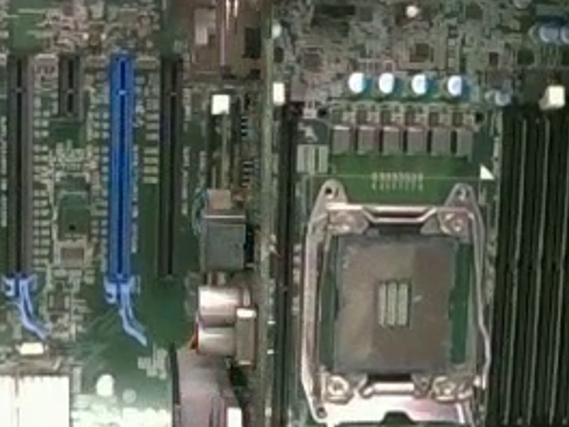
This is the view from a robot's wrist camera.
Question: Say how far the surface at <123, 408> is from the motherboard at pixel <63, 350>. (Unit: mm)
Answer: 35 millimeters

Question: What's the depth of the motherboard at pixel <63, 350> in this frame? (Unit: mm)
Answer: 343 millimeters

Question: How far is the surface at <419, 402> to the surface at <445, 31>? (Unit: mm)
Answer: 155 millimeters

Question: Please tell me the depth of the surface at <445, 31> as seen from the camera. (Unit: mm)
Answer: 364 millimeters

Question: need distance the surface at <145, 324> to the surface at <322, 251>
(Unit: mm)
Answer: 80 millimeters

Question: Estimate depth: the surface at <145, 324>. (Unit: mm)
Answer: 349 millimeters

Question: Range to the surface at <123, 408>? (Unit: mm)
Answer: 350 millimeters

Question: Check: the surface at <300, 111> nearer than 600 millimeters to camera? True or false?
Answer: true

